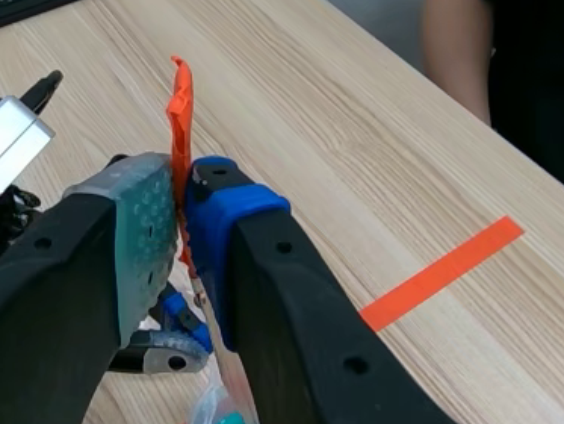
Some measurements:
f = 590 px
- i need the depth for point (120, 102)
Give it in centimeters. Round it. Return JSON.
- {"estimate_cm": 58}
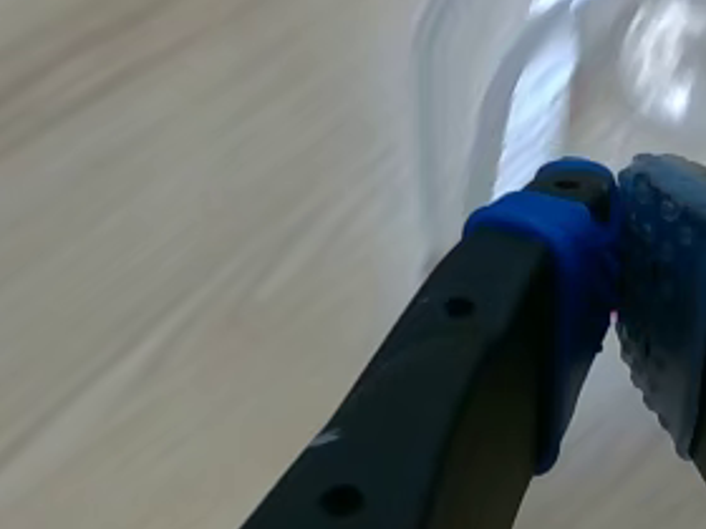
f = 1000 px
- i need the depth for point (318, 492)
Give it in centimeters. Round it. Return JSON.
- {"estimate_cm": 7}
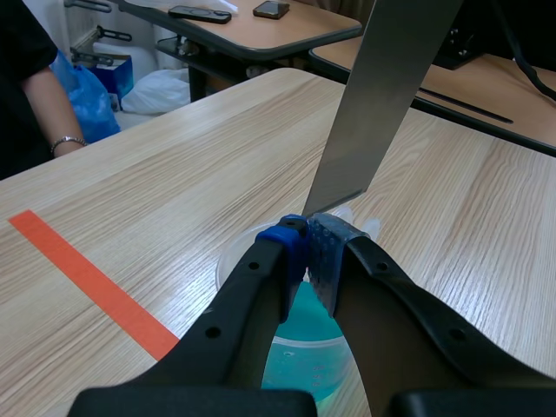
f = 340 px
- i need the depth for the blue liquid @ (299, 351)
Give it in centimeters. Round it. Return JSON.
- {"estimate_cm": 16}
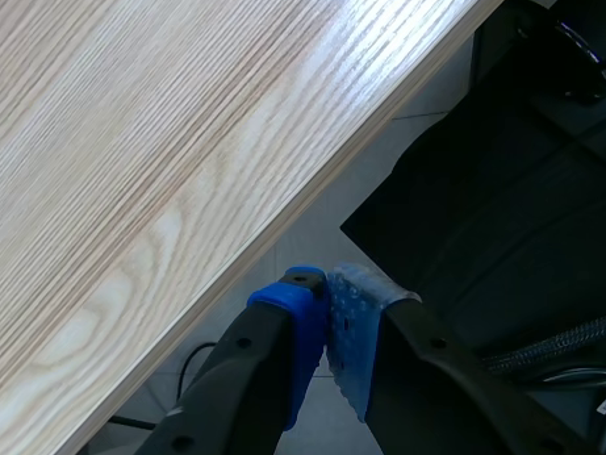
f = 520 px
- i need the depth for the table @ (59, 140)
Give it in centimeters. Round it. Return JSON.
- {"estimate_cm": 22}
